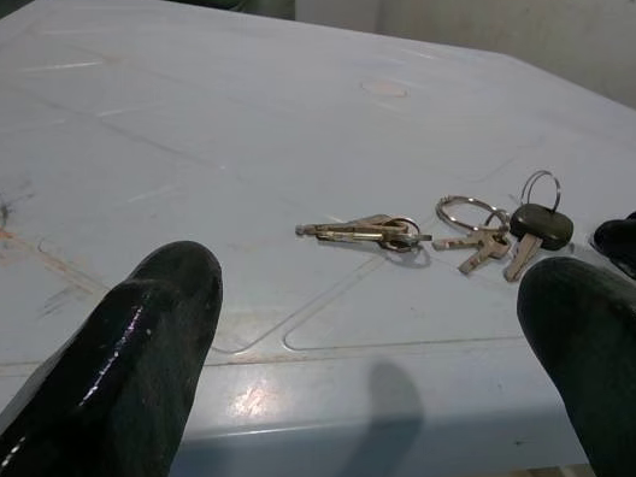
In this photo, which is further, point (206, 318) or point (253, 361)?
point (253, 361)

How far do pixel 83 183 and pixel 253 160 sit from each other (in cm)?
10.2

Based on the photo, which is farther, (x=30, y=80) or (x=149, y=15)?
(x=149, y=15)

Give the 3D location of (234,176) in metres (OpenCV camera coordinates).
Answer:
(-0.050, -0.037, 0.297)

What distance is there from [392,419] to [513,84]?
710 mm

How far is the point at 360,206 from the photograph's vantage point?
11.29 inches

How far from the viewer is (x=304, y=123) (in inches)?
15.71

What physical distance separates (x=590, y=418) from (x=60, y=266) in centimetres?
19.7

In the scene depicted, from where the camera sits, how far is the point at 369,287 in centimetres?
22.5

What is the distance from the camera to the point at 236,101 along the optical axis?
1.379ft

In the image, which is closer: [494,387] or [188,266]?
[188,266]

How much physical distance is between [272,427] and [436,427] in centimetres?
5.8

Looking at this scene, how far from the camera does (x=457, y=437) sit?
17.7 cm

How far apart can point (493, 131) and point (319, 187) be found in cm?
24.3

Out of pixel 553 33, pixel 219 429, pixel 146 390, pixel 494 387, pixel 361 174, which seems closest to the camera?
pixel 146 390

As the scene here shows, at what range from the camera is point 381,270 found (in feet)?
0.778

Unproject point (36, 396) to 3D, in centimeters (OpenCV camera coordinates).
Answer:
(-3.4, 1.9, 6.0)

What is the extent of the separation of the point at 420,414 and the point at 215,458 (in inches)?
2.75

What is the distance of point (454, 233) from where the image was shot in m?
0.277

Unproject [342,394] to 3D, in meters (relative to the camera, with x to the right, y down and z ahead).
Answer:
(0.009, 0.054, 0.171)

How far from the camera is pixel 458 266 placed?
0.249 meters

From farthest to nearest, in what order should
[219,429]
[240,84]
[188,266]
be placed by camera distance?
1. [240,84]
2. [219,429]
3. [188,266]

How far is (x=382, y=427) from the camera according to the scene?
16.5 centimetres
